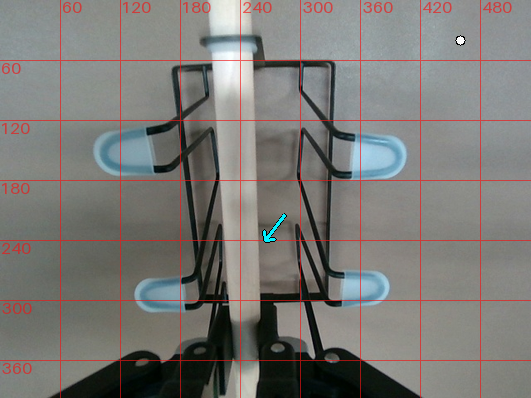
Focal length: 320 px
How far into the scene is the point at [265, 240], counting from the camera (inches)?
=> approximately 12.6 inches
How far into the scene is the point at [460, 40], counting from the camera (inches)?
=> approximately 10.2 inches
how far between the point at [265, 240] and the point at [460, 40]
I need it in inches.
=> approximately 9.5 inches
